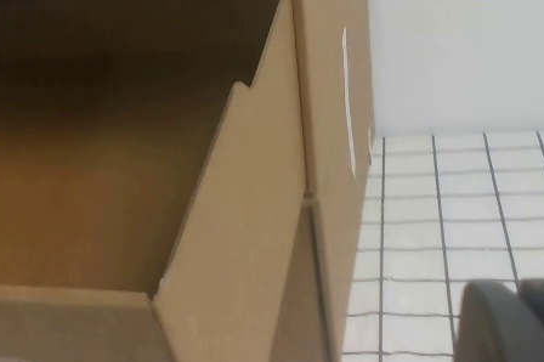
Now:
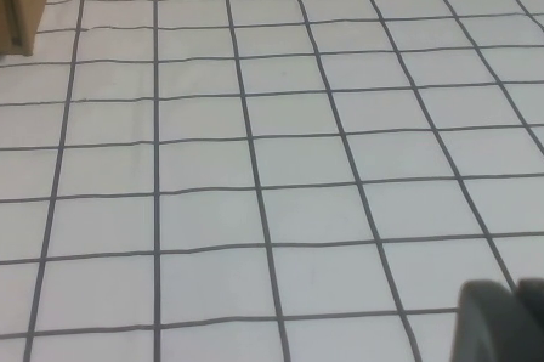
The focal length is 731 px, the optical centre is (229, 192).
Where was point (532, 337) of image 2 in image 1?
on the gripper
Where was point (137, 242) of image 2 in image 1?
out of view
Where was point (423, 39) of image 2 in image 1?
out of view
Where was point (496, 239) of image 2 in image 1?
out of view
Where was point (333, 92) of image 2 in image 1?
out of view
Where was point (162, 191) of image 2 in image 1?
out of view
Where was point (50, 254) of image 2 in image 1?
out of view
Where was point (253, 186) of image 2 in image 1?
out of view
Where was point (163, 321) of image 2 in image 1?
out of view
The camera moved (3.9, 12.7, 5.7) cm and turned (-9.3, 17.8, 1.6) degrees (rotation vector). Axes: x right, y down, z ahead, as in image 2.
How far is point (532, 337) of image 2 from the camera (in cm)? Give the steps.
In image 1: it moves with the camera, so can't triangulate
Depth ≈ 9.3 cm
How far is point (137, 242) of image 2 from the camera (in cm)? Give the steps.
In image 1: out of view, so can't triangulate
Depth ≈ 32.0 cm
